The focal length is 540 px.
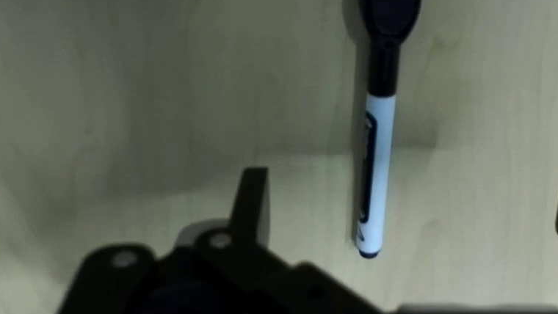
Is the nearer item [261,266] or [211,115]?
[261,266]

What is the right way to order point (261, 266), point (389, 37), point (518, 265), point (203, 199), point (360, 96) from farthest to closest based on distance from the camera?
1. point (518, 265)
2. point (203, 199)
3. point (360, 96)
4. point (389, 37)
5. point (261, 266)

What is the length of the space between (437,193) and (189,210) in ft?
0.324

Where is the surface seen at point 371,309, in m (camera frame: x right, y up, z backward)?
(0.015, -0.025, -0.088)

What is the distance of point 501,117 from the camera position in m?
0.197

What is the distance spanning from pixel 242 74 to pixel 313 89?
0.083 ft

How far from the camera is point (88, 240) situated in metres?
0.217

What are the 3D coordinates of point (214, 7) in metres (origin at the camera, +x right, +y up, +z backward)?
(-0.020, 0.047, -0.167)

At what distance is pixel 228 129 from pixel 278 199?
0.122ft

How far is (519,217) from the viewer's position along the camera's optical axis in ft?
0.743

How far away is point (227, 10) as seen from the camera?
0.552 feet

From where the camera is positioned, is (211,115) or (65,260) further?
(65,260)

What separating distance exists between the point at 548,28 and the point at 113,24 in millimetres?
144

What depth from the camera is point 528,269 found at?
24.5cm

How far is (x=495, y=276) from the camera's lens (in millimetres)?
246

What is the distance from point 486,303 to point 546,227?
50 mm

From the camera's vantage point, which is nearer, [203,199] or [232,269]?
[232,269]

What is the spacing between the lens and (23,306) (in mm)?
234

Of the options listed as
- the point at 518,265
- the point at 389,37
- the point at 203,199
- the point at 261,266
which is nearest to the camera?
the point at 261,266

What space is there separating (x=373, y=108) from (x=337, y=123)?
0.017 meters

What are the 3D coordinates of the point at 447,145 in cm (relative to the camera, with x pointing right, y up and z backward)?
(6.4, 0.4, -20.3)

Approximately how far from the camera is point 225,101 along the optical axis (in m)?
0.186

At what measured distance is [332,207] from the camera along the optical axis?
0.216m
